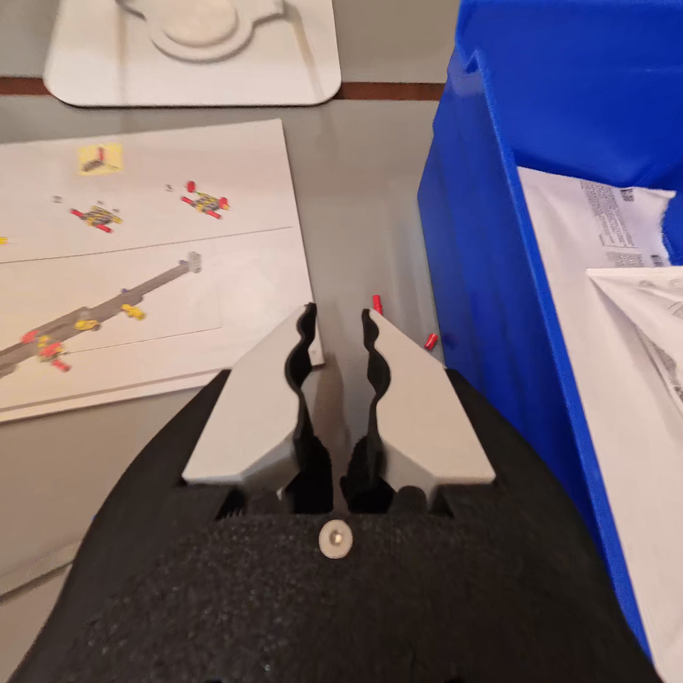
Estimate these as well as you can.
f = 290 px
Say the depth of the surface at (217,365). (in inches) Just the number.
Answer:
6.8
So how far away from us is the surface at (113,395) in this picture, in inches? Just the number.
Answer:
6.4
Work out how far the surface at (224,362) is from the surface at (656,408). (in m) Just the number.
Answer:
0.228
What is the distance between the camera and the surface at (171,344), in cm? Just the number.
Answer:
17.4
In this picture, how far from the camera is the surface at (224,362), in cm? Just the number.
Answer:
17.3
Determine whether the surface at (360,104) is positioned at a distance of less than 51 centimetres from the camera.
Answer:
yes
